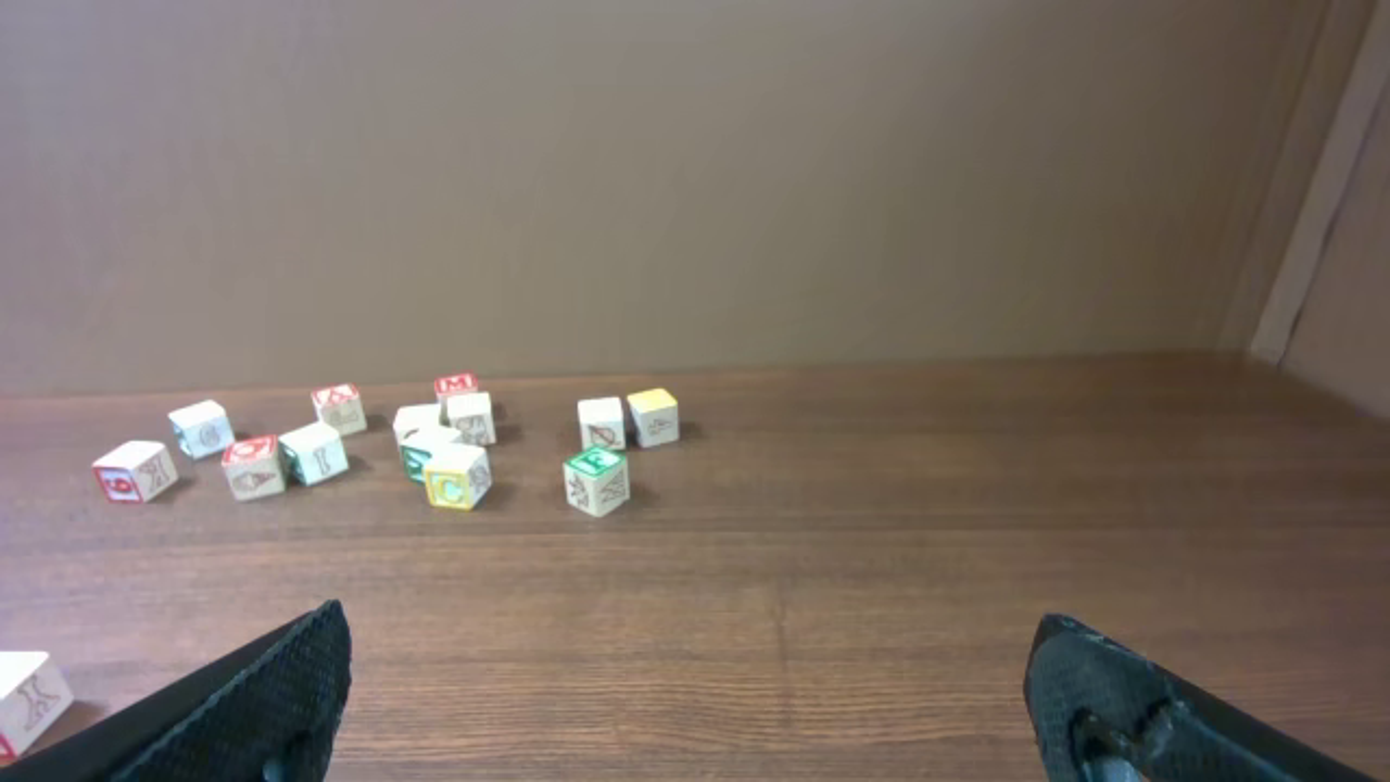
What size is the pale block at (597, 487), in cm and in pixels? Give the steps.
Physical size: about 4.2 cm
Edge pixels: (591, 449), (602, 515)
Size in pixels = sqrt((602 - 591)^2 + (515 - 449)^2) = 67 px
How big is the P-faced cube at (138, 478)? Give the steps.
Physical size: about 4.2 cm
Edge pixels: (122, 445), (149, 499)
Size in pixels = sqrt((149 - 122)^2 + (499 - 445)^2) = 60 px
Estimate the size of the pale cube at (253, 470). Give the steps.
Physical size: about 3.8 cm
Edge pixels: (247, 442), (259, 497)
Size in pixels = sqrt((259 - 247)^2 + (497 - 442)^2) = 56 px
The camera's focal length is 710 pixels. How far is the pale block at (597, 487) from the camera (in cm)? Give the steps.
Distance from the camera = focal length * physical size / size in pixels = 710 * 4.2 / 67 = 44.5 cm
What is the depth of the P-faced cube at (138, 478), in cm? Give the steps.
Distance from the camera = focal length * physical size / size in pixels = 710 * 4.2 / 60 = 49.7 cm
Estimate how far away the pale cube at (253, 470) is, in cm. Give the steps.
Distance from the camera = focal length * physical size / size in pixels = 710 * 3.8 / 56 = 48.2 cm
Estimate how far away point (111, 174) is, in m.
0.55
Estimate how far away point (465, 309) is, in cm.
61.1
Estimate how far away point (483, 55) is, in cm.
52.5
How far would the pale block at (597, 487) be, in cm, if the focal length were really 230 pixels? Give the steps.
Distance from the camera = focal length * physical size / size in pixels = 230 * 4.2 / 67 = 14.4 cm
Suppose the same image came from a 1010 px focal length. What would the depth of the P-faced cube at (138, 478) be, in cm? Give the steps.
Distance from the camera = focal length * physical size / size in pixels = 1010 * 4.2 / 60 = 70.7 cm
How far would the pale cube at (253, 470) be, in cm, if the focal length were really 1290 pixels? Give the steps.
Distance from the camera = focal length * physical size / size in pixels = 1290 * 3.8 / 56 = 87.5 cm
